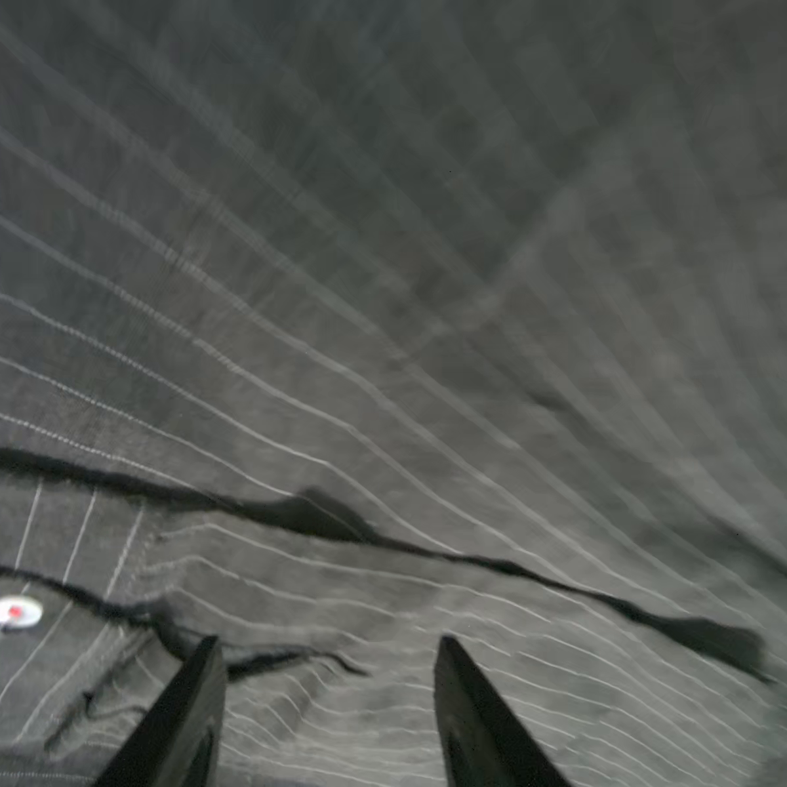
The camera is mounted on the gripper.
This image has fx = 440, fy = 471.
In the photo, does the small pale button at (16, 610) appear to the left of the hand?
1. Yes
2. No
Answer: 1
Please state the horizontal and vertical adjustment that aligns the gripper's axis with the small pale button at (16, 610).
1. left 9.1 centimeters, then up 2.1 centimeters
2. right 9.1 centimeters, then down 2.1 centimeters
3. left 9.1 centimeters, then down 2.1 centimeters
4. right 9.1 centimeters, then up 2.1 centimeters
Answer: 3
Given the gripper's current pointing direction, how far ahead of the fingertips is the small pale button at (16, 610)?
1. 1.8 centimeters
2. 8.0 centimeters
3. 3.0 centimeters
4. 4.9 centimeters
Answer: 3
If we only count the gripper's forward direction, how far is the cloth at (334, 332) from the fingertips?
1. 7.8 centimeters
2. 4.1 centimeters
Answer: 2
